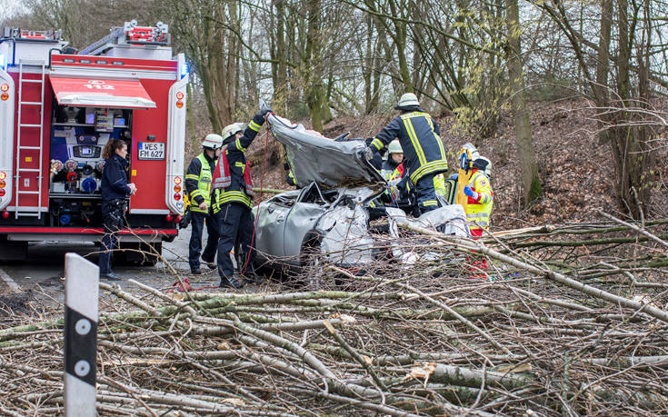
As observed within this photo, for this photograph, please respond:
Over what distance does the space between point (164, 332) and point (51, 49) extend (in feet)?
23.0

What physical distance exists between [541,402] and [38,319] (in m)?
3.24

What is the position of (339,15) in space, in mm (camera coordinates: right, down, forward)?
(129, -4558, 17047)

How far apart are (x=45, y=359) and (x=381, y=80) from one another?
61.5ft

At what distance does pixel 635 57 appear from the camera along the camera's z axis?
9.74 metres

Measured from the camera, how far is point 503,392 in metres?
3.26

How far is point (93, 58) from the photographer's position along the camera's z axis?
32.2ft

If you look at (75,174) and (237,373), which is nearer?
(237,373)

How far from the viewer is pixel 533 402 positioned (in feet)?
11.1

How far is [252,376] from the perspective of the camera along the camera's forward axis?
376cm

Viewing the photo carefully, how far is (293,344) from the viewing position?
12.0ft

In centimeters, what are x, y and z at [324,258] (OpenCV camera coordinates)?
(-7, 39, 562)

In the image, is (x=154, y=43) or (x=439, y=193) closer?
(x=439, y=193)

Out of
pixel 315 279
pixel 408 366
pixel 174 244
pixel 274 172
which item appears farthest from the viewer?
pixel 274 172

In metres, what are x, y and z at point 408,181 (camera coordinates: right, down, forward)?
(0.88, -0.32, 8.55)

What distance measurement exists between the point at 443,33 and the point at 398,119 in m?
5.80

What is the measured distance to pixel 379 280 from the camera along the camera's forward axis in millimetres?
4270

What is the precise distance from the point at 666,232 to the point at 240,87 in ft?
92.0

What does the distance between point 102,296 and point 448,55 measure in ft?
43.0

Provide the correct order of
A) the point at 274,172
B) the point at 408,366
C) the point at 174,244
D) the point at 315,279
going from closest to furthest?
1. the point at 408,366
2. the point at 315,279
3. the point at 174,244
4. the point at 274,172

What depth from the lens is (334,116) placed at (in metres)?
32.5

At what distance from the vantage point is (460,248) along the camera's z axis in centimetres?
456

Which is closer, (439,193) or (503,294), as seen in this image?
(503,294)
